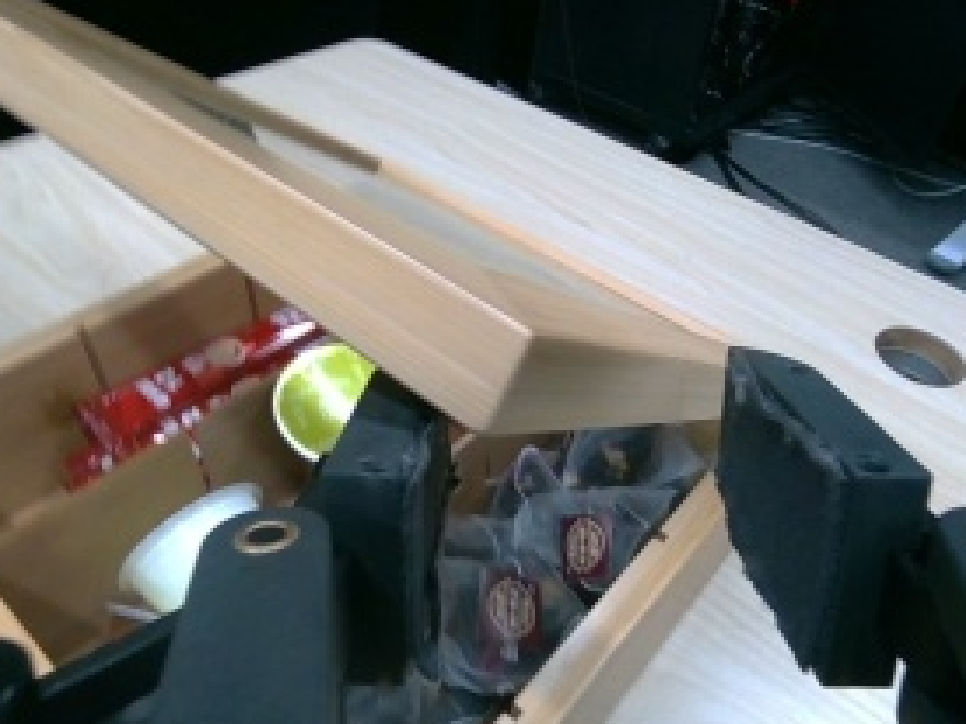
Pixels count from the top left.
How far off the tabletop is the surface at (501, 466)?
Approx. 1.9in
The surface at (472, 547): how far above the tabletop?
Approx. 2.3in
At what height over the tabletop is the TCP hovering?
Approx. 7.4in
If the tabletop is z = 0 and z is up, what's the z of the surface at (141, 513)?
Approx. 2.1in
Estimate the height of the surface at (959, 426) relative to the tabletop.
Approx. 0.0in
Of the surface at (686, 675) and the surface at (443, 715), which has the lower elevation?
The surface at (686, 675)
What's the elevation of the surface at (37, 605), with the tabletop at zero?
Approx. 1.8in
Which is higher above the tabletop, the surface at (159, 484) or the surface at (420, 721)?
The surface at (159, 484)
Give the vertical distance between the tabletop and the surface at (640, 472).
Approx. 2.3in
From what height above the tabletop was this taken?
Approx. 10.5in
